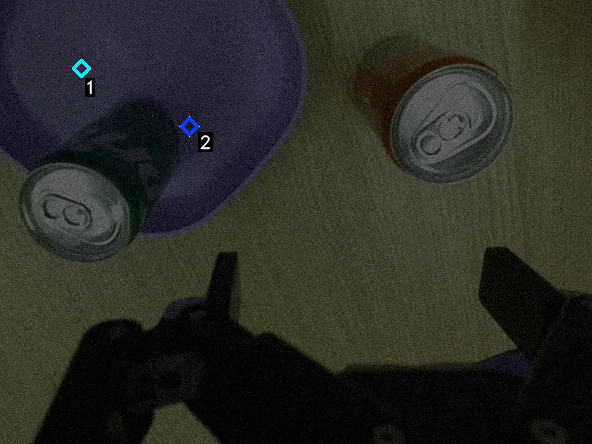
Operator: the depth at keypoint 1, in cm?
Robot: approx. 28.0 cm
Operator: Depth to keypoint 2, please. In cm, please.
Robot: approx. 29.9 cm
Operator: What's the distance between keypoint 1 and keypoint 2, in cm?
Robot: approx. 7.5 cm
